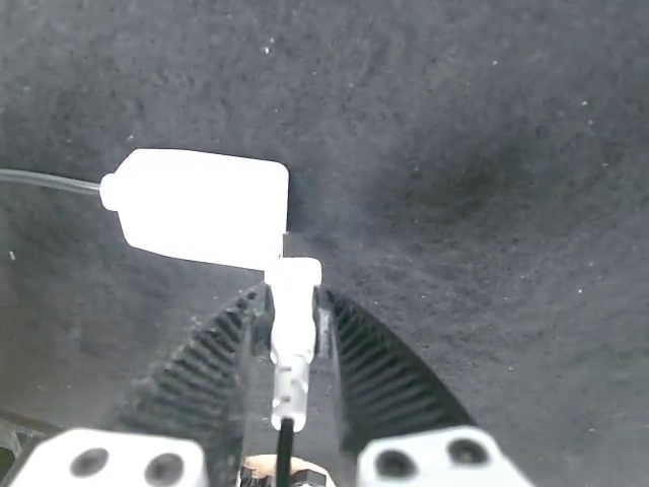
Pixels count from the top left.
* **distance from camera to the point at (406, 443):** 7.6 cm
* **distance from camera to the small white plug at (295, 325):** 11.9 cm
* **distance from camera to the fuzzy black worktop at (487, 152):** 13.0 cm
* **distance from camera to the point at (561, 160):** 12.9 cm
